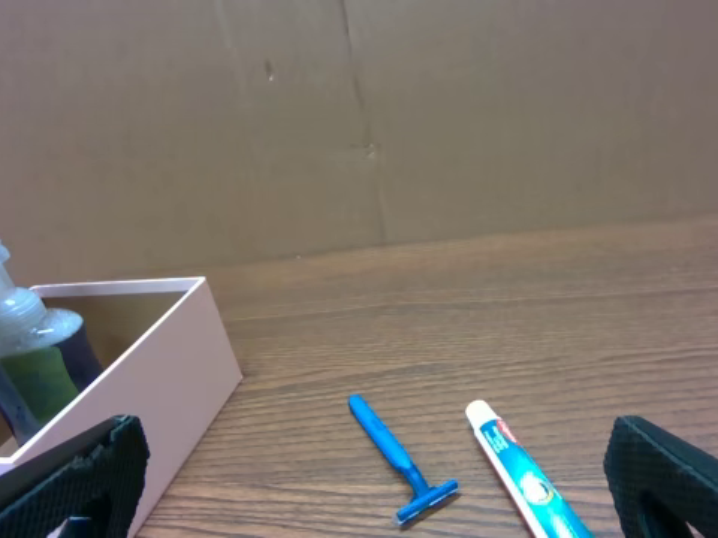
1. Camera-to-toothpaste tube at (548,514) range? In cm, please. A rough figure will do.
25
2. In the direction the gripper is pointing, how far off is the blue razor? In cm, please. A rough figure will do.
13
3. Horizontal and vertical move so the jaws point at the blue razor? In cm, please. A rough figure will do. Positive means right and up.
(3, -17)
